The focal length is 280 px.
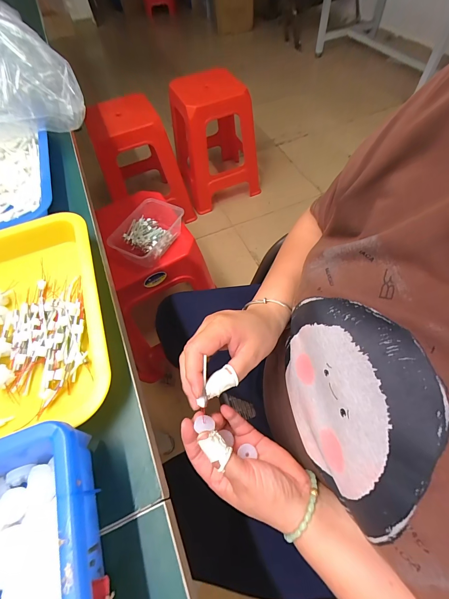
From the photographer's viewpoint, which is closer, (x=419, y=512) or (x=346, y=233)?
(x=419, y=512)

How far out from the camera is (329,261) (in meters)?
0.27

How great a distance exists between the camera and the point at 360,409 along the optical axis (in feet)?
0.71

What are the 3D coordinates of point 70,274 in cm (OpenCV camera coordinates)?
(-18.0, -2.9, 32.5)

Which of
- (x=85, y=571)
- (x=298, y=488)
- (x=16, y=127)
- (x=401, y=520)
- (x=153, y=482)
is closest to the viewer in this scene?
(x=85, y=571)

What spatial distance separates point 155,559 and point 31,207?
0.44m

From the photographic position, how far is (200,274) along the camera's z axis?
73.6 cm

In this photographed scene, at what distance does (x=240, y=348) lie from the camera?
0.29 m

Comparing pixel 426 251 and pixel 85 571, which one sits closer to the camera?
pixel 85 571

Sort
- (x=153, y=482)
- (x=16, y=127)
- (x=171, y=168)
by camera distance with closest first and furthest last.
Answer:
(x=153, y=482)
(x=16, y=127)
(x=171, y=168)

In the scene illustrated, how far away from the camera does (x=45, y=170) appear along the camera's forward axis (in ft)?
1.32

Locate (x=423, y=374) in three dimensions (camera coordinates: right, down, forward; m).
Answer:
(0.141, 0.053, 0.197)

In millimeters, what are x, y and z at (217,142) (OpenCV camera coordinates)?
(-36, -809, 1442)

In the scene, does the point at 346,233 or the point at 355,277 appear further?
the point at 346,233

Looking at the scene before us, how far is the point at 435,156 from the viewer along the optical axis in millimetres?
209

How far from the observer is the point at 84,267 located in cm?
31.9

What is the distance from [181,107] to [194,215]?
447 millimetres

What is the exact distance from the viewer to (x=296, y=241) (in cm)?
39.8

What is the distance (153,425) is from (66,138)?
772 mm

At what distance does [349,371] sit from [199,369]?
0.13 meters

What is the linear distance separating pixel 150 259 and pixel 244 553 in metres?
0.56

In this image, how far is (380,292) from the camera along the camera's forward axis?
229mm

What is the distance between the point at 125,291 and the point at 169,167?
737 millimetres
